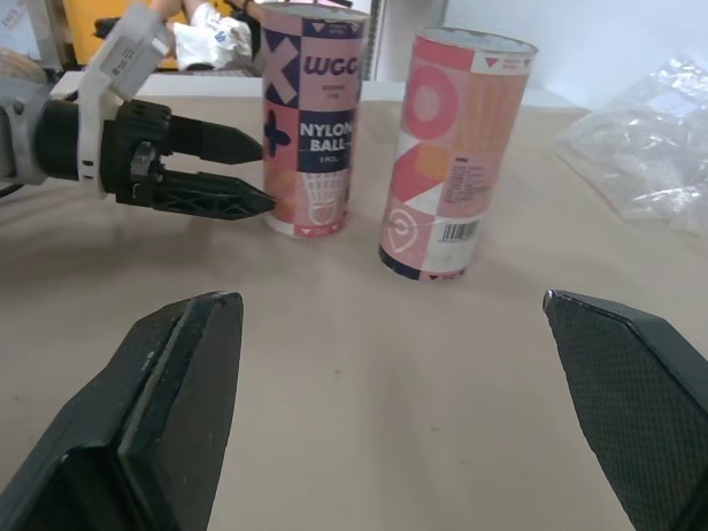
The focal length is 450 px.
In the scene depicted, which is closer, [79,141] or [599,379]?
[599,379]

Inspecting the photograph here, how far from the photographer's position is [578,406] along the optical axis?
9.0 cm

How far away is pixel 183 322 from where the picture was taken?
0.239 ft

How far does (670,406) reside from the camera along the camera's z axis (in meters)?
0.065

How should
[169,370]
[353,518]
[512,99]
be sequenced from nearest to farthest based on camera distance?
[169,370], [353,518], [512,99]

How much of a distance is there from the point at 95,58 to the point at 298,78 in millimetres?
110

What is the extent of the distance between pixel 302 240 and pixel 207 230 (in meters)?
0.064

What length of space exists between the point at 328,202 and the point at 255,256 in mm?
61

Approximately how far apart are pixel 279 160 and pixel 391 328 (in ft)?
0.421

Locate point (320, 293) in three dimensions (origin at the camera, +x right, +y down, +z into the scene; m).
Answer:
(-0.020, 0.016, 0.259)

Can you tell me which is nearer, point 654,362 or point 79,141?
point 654,362

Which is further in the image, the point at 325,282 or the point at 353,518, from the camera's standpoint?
the point at 325,282

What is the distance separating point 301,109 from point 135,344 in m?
0.220

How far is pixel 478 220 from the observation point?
27.6 cm

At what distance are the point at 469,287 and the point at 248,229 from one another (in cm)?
15.1

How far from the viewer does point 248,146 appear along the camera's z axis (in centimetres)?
33.3

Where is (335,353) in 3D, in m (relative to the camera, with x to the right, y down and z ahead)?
(-0.009, 0.044, 0.224)

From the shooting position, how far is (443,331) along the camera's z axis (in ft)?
0.801

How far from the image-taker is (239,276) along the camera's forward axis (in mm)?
263

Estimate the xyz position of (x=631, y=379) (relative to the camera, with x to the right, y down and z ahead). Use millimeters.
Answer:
(46, 19, 73)

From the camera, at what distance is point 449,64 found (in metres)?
0.221

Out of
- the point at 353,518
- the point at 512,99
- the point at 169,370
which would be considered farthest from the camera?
the point at 512,99

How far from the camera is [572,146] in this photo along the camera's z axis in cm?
52.7
